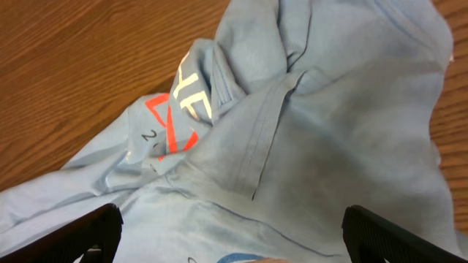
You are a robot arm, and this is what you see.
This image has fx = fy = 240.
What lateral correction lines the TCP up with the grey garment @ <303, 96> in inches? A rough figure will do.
Right: 2 inches.
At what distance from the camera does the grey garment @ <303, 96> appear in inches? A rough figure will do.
7 inches.
